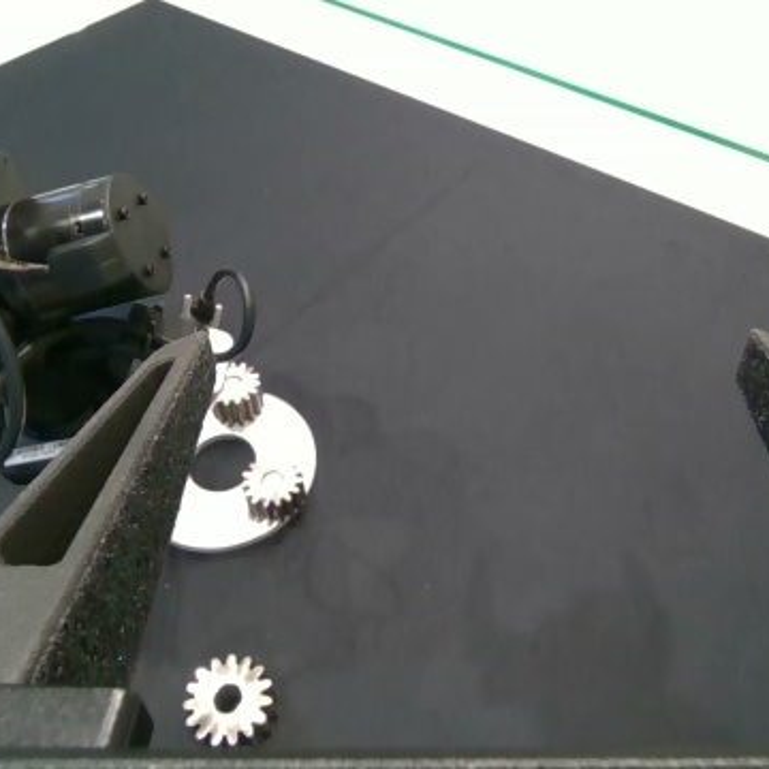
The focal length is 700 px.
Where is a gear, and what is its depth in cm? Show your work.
Location: (229, 701)
Edges: (184, 704), (269, 695)
Size in the image = sqrt((269 - 184)^2 + (704 - 695)^2) = 85 px
True size ≈ 5.0 cm
Depth = focal length * true size / size in the image = 700 * 5.0 / 85 = 41.2 cm
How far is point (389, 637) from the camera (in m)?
0.451
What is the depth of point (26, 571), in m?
0.075
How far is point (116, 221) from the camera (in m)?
0.300
